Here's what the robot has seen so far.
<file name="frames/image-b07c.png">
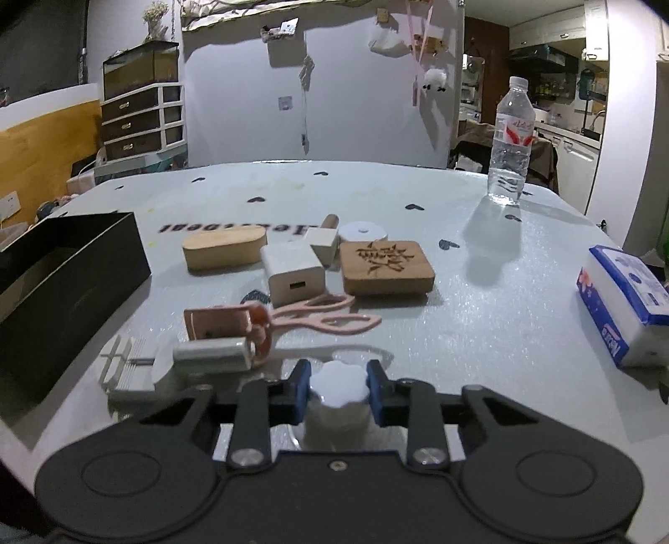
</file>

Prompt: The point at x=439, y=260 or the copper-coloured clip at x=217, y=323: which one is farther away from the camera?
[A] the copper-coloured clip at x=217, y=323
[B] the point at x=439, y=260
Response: B

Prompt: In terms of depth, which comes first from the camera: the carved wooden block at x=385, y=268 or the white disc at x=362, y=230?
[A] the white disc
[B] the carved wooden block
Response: B

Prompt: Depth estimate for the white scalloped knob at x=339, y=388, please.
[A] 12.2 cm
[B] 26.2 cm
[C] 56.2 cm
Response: A

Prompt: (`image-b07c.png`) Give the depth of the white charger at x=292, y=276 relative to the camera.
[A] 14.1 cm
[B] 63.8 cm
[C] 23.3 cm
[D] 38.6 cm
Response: C

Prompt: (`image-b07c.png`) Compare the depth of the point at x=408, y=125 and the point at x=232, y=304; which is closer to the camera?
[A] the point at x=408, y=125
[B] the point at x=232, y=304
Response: B

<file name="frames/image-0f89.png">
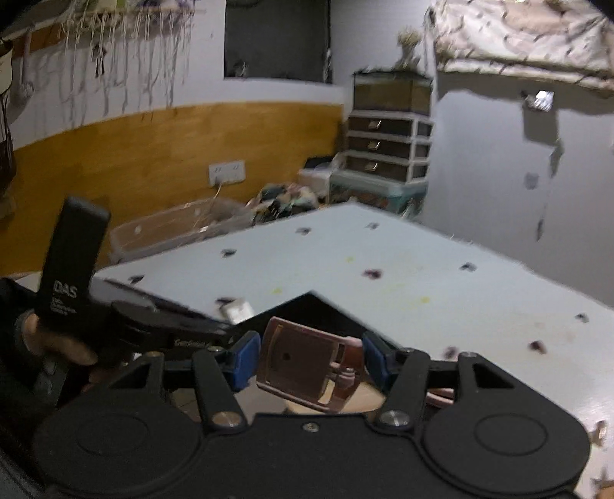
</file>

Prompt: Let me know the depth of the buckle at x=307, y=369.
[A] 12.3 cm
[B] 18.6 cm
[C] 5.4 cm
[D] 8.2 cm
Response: A

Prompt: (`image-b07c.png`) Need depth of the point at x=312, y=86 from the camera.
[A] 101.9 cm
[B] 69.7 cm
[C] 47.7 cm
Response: A

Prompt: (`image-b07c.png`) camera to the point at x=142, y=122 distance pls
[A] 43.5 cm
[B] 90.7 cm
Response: B

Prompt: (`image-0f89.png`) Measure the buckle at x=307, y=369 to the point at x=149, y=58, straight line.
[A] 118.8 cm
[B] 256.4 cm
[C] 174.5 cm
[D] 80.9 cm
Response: A

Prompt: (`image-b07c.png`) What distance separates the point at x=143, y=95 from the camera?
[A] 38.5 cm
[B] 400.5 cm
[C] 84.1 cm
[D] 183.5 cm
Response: C

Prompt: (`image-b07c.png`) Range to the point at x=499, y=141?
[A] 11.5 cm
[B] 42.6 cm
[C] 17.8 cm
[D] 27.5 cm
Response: B

